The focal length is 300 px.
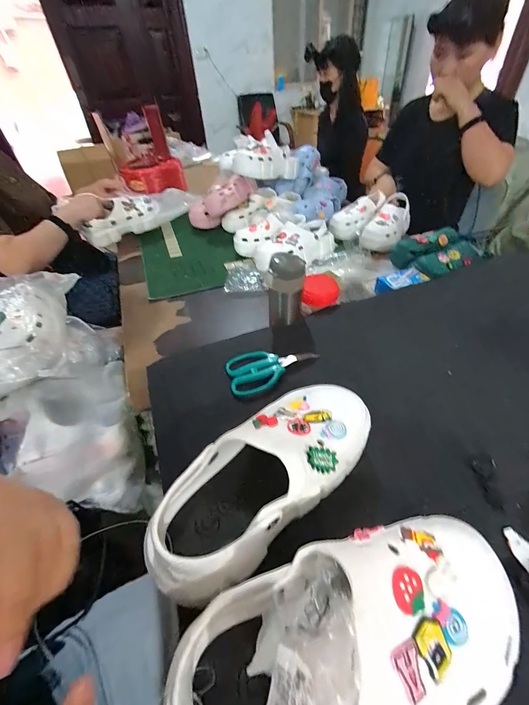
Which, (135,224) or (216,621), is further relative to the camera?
(135,224)

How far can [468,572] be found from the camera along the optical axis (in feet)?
0.724

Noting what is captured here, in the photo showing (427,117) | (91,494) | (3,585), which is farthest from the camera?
(427,117)

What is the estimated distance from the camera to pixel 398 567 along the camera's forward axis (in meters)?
0.214

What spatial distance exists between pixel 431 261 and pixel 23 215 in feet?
4.060

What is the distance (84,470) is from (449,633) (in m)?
0.686

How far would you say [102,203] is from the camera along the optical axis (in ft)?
3.174

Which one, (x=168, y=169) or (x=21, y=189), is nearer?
(x=21, y=189)

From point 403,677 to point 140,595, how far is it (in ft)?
1.433

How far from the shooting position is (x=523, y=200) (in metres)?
1.596

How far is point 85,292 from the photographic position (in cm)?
106.5

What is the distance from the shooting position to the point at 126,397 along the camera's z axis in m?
0.745

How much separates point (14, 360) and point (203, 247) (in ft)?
2.250

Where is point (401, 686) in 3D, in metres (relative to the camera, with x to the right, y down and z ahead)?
(0.083, 0.198, 0.181)

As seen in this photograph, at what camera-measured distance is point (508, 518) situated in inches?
12.00

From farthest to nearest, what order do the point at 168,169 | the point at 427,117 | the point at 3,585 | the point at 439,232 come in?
the point at 168,169 → the point at 427,117 → the point at 439,232 → the point at 3,585

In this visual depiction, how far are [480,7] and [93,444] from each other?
1422mm

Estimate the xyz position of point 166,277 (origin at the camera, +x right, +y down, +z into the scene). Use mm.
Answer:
(-307, -243, 944)

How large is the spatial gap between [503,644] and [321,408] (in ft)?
0.694

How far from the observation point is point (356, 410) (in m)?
0.325

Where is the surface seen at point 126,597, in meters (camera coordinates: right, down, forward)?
(-0.205, 0.367, 0.478)

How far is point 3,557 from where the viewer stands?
14.5 centimetres

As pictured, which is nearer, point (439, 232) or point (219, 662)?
point (219, 662)
